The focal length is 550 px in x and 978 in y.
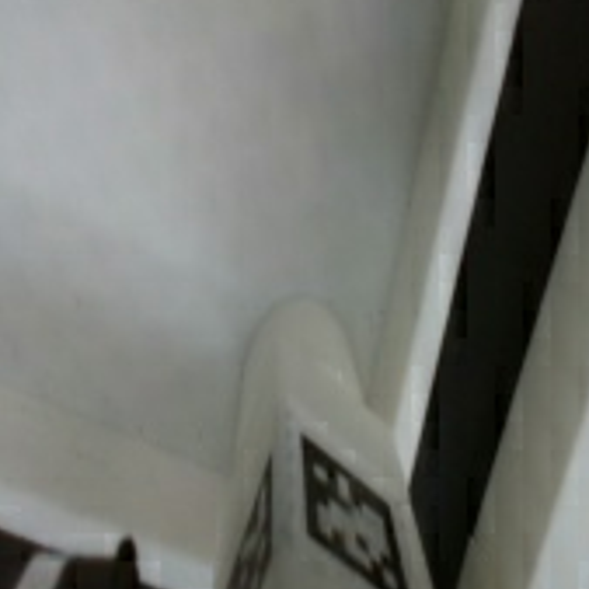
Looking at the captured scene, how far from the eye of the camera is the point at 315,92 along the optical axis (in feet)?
0.464

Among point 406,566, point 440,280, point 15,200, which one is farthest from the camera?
point 15,200

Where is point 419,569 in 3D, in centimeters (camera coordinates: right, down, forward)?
(2.2, 2.7, 9.5)

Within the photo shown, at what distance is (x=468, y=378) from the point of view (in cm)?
15.9

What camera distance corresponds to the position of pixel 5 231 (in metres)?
0.144

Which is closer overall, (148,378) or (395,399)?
(395,399)

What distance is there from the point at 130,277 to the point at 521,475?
0.112 meters

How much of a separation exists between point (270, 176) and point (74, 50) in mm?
49

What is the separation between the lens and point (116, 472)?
0.154 meters

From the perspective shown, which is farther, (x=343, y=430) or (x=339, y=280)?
(x=339, y=280)

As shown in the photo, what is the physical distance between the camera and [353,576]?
82 millimetres

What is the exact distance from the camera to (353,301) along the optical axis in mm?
152

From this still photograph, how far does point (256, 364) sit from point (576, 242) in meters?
0.089

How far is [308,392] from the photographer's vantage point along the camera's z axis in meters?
0.113

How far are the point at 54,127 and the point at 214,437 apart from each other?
6.1cm

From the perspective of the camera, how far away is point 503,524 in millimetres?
157

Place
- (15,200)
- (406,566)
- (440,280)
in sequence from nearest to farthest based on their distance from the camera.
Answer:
(406,566), (440,280), (15,200)

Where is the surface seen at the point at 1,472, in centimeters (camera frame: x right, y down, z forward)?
(-7.7, 2.6, 15.0)

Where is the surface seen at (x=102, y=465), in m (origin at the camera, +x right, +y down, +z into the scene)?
(-0.052, 0.026, 0.154)

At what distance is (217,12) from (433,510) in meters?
0.102

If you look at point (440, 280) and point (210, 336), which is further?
point (210, 336)

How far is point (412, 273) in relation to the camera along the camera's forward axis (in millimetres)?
134
